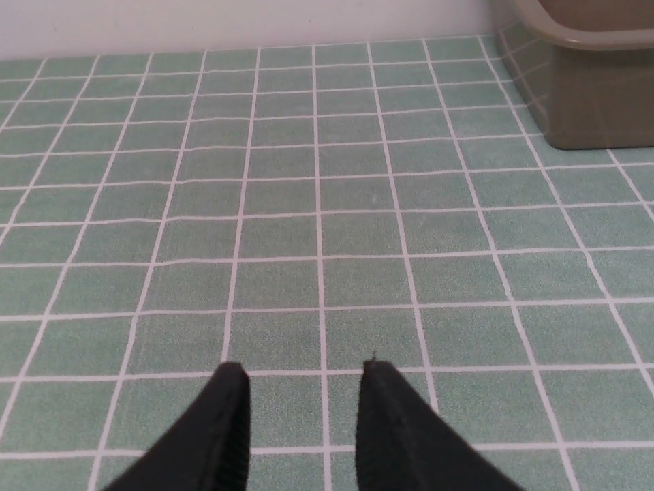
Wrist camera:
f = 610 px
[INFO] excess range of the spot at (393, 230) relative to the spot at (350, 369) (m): 0.077
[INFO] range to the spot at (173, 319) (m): 0.308
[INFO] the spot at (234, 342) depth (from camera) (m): 0.298
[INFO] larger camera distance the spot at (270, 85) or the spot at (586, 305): spot at (270, 85)
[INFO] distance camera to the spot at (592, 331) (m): 0.311
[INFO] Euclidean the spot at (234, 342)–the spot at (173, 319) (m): 0.036
